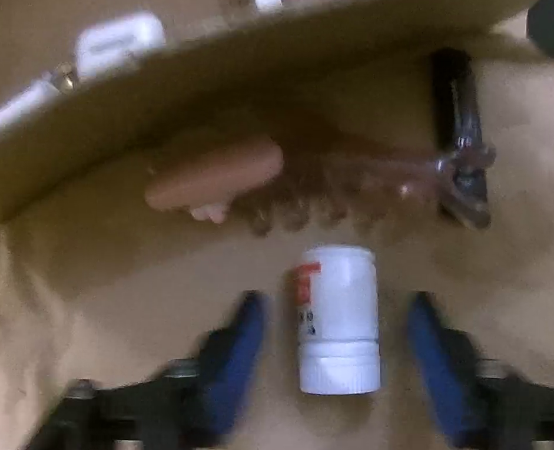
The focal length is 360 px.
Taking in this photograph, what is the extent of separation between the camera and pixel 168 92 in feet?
0.276

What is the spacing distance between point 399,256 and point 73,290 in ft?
0.425

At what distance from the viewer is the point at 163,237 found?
13.3 centimetres

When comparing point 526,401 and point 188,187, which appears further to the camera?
point 188,187

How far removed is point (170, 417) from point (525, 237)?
14.2 cm

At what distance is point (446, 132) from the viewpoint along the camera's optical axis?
13.4cm

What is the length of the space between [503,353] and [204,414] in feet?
0.369

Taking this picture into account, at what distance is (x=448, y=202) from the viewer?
123 mm

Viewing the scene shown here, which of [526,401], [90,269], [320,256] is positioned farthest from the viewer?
[90,269]

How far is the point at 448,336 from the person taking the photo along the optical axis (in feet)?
0.284

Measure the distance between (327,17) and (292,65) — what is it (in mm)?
38

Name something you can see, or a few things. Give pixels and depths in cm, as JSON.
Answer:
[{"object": "small white bottle", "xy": [337, 319], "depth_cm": 10.4}]

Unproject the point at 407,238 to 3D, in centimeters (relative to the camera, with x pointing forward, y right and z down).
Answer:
(12.8, 4.8, 0.5)

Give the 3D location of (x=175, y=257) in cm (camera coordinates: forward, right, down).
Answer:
(13.2, -3.8, 1.2)

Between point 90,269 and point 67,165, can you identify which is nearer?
point 67,165

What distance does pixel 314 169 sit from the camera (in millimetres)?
130

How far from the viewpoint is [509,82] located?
0.138 meters

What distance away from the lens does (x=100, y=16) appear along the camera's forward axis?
140 mm
